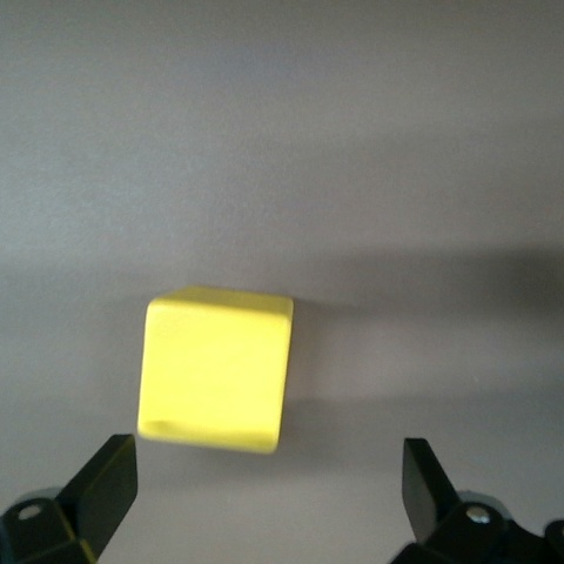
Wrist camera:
Cam view up-or-down from the gripper axis for the yellow block @ [215, 343] ... Up.
the yellow block @ [215, 343] side relative to gripper (left/right) ... Left.
